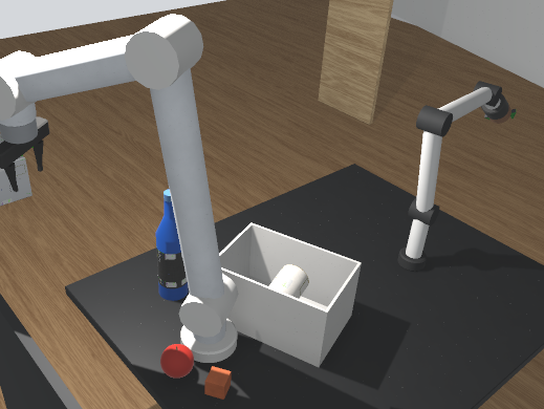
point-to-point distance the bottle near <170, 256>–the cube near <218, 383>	34 cm
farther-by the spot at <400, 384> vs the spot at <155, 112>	26 cm
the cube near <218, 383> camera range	125 cm
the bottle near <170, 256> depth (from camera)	144 cm
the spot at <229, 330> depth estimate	139 cm
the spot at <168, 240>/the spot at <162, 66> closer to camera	The spot at <162, 66>
